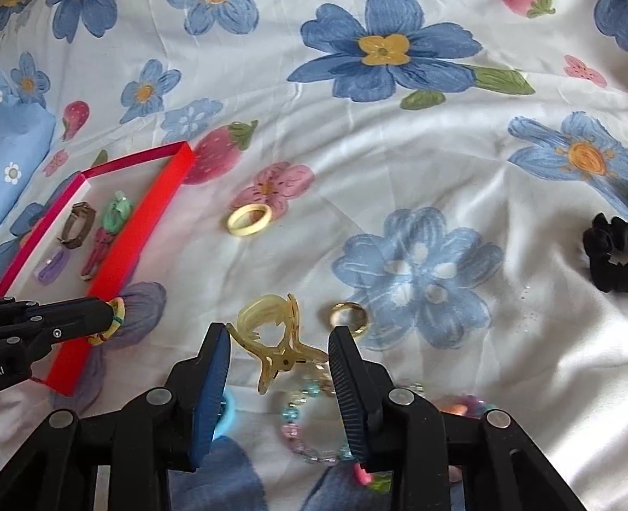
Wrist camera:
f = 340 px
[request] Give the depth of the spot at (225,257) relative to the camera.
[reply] 261mm.
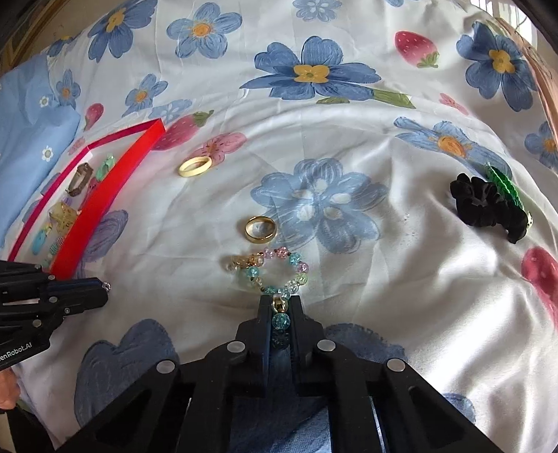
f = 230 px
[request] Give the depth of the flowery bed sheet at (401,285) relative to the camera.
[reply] 117mm.
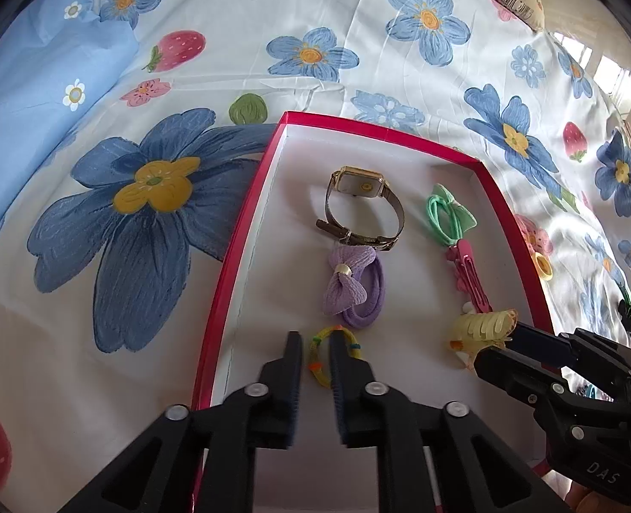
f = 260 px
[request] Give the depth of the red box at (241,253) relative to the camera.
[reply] 136mm.
